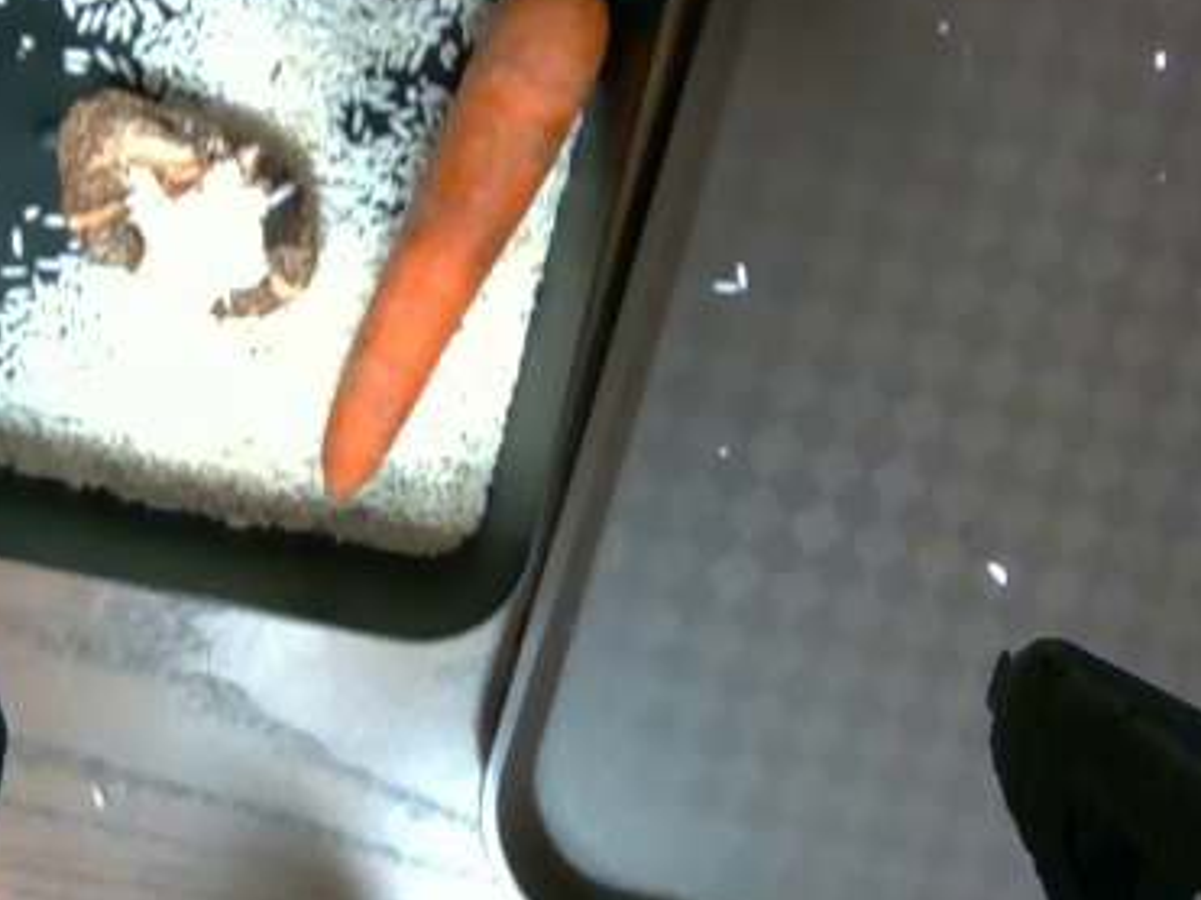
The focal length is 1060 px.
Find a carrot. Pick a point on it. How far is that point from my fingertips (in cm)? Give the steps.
Where the fingertips would meet: pixel (489, 700), depth: about 9.5 cm
Carrot: pixel (532, 69), depth: about 23.2 cm
Forward = object depth - fingertip depth = 23.2 - 9.5 = 13.7 cm
Right of the fingertips: about 0.8 cm
Down from the fingertips: about -9.1 cm
Total distance = sqrt(forward^2 + right^2 + down^2) = sqrt(13.7^2 + 0.8^2 + (-9.1)^2) = 16.5 cm
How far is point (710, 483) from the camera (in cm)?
27.4
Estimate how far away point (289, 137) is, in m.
0.257
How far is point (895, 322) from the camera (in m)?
0.273
